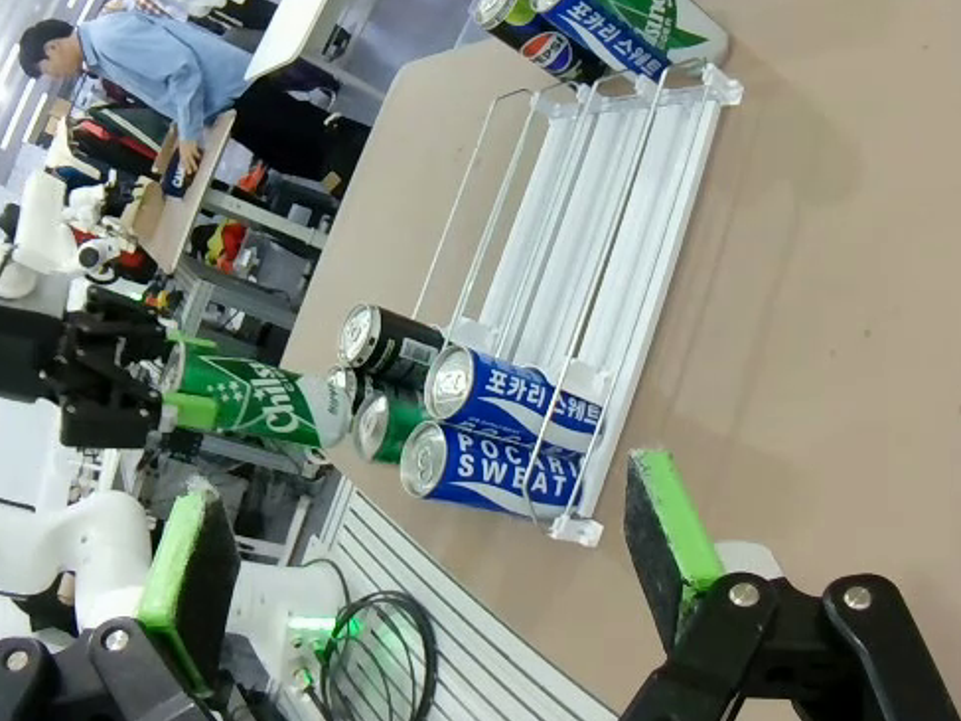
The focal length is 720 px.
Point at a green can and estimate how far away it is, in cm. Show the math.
Pixel: (243, 398)
Edge pixels: (245, 438), (266, 366)
Apparent size = sqrt((266 - 245)^2 + (438 - 366)^2) = 75 px
Real size ≈ 5.4 cm
Depth = focal length * real size / apparent size = 720 * 5.4 / 75 = 51.8 cm
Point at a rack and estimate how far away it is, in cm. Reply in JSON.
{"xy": [581, 253], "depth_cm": 62.1}
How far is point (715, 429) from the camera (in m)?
0.46
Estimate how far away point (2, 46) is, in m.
3.69
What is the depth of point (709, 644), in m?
0.09
